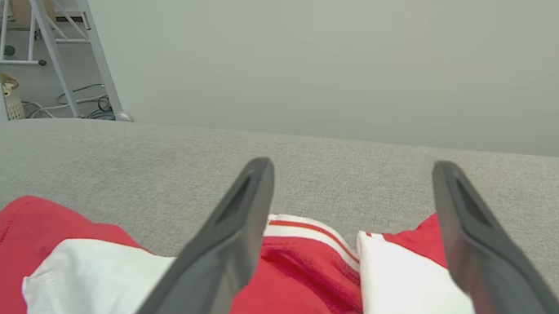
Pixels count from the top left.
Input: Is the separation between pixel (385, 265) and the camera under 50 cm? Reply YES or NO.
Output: YES
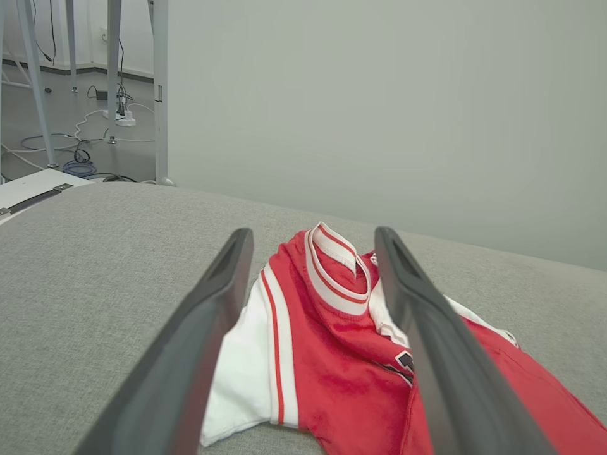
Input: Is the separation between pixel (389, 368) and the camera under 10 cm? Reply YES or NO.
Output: NO
